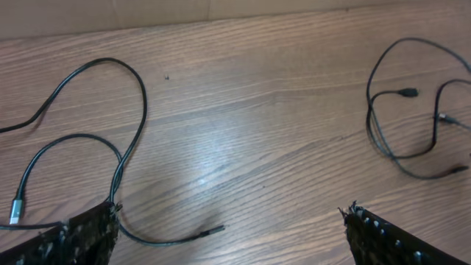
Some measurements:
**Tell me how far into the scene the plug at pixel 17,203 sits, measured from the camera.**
12.1 inches

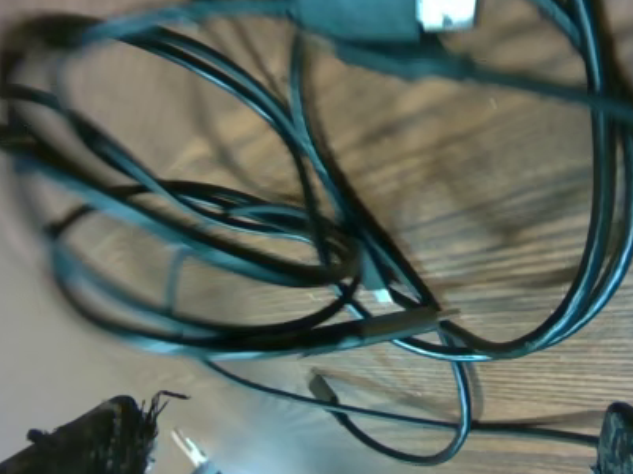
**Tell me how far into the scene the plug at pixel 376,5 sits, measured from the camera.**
4.7 inches

